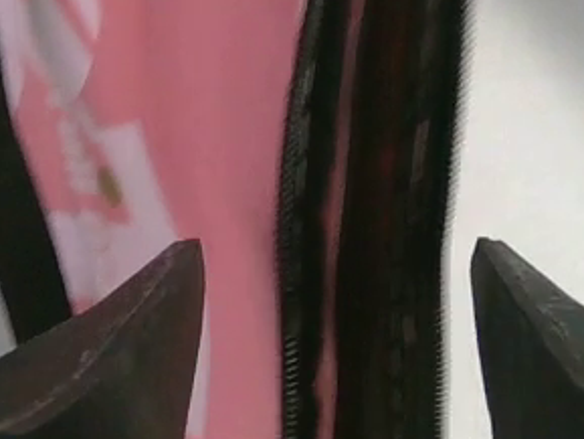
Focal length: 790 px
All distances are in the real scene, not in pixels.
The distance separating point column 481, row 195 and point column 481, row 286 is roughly 18.8 cm.
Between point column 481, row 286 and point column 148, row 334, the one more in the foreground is point column 148, row 334.
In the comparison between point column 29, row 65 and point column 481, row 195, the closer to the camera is point column 29, row 65.
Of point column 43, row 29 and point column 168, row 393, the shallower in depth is point column 168, row 393.
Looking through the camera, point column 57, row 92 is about 27.2 cm away.
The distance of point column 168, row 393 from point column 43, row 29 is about 18.4 cm.
